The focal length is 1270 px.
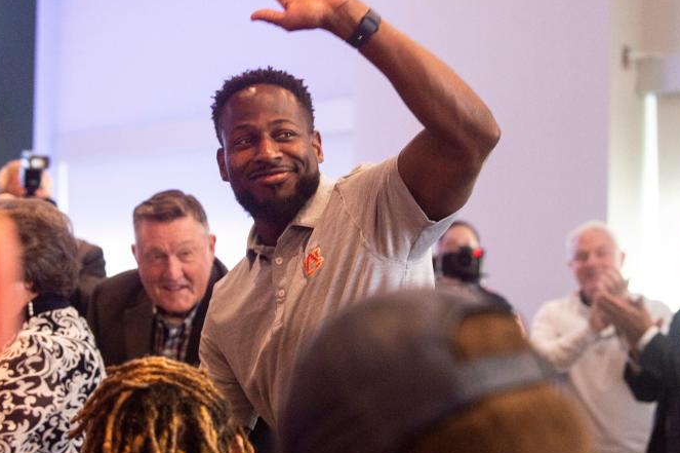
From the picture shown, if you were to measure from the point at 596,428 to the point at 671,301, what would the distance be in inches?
83.4

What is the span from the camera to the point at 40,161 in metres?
4.18

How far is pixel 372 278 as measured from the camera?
2.11m

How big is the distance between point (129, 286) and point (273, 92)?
157 cm

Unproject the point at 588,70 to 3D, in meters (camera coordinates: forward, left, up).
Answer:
(6.54, -1.29, 0.81)

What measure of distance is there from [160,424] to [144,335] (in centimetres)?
217

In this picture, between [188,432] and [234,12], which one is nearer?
[188,432]

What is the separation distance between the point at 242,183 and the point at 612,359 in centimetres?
277

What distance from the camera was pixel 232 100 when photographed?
2.35 meters

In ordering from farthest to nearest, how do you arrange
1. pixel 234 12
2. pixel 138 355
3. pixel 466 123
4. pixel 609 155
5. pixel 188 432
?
pixel 234 12, pixel 609 155, pixel 138 355, pixel 466 123, pixel 188 432

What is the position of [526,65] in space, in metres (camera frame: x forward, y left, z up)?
(6.77, -1.00, 0.86)

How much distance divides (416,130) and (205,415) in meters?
5.67

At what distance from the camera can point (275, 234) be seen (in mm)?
2312

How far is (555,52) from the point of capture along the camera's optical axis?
6.65m

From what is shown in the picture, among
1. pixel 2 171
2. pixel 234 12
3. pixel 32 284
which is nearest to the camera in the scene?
pixel 32 284

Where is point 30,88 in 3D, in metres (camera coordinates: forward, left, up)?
(3.97, 0.96, 0.43)

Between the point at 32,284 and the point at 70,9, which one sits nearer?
the point at 32,284

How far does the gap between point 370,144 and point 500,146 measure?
84 centimetres

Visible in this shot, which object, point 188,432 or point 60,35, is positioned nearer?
point 188,432

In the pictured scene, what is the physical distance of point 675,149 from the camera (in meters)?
6.62

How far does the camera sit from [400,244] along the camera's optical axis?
6.89 ft

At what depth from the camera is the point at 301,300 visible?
2.19 meters

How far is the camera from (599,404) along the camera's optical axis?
4.71 meters
